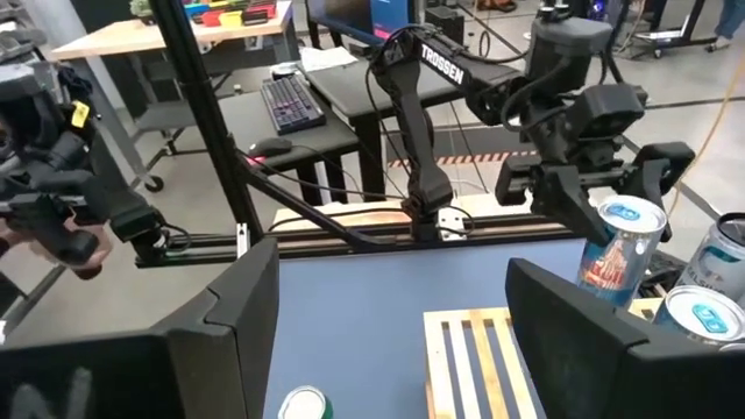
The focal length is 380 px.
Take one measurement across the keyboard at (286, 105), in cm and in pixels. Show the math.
True span ~ 15.2 cm
Edges: (270, 112), (311, 96)
Span in pixels = sqrt((311 - 270)**2 + (112 - 96)**2) = 44 px
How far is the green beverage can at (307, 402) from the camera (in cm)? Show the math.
True span ~ 5.4 cm
Edges: (283, 402), (330, 402)
Span in pixels = 330 - 283 = 47 px
Depth = focal length * true span / span in pixels = 380 * 5.4 / 47 = 43.7 cm
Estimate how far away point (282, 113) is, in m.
1.193
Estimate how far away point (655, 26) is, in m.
3.961
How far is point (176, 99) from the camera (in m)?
2.913
